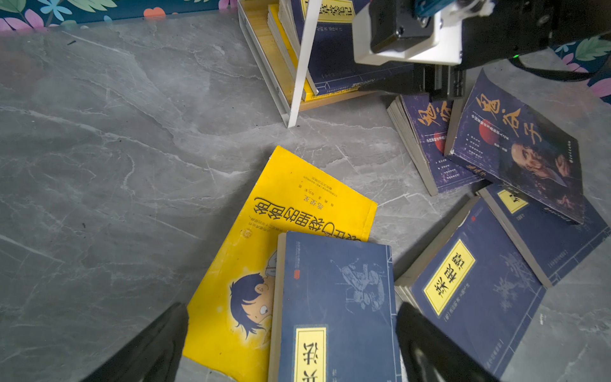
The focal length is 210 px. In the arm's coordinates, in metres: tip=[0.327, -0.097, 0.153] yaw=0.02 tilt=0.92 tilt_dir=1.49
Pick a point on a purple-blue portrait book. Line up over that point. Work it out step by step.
Purple-blue portrait book: pixel (516, 149)
Going straight down, the gripper lands at: (275, 310)
Gap right in the image ≈ 0.353 m
Gap up in the image ≈ 0.197 m
Image right, in the arm's axes = (cos(yaw), sin(yaw)) = (cos(0.02), sin(0.02)) = (1.000, 0.020)
Image up, in the arm's axes = (-sin(yaw), cos(yaw)) = (-0.020, 1.000)
Move = gap right × image right + gap up × image up = 0.353 × (1.000, 0.020) + 0.197 × (-0.020, 1.000) = (0.349, 0.204) m
New position = tip + move = (0.327, -0.097) + (0.349, 0.204) = (0.676, 0.107) m
Length of the move = √(0.349² + 0.204²) = 0.404 m
Lined up to begin with (within 0.02 m)? 0.404 ≥ 0.02, so no
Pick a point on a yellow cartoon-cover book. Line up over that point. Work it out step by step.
Yellow cartoon-cover book: pixel (298, 192)
Going straight down, the gripper lands at: (275, 310)
Gap right in the image ≈ 0.023 m
Gap up in the image ≈ 0.114 m
Image right, in the arm's axes = (cos(yaw), sin(yaw)) = (cos(0.02), sin(0.02)) = (1.000, 0.020)
Image up, in the arm's axes = (-sin(yaw), cos(yaw)) = (-0.020, 1.000)
Move = gap right × image right + gap up × image up = 0.023 × (1.000, 0.020) + 0.114 × (-0.020, 1.000) = (0.021, 0.114) m
New position = tip + move = (0.327, -0.097) + (0.021, 0.114) = (0.348, 0.017) m
Length of the move = √(0.021² + 0.114²) = 0.116 m
Lined up to begin with (within 0.02 m)? 0.116 ≥ 0.02, so no
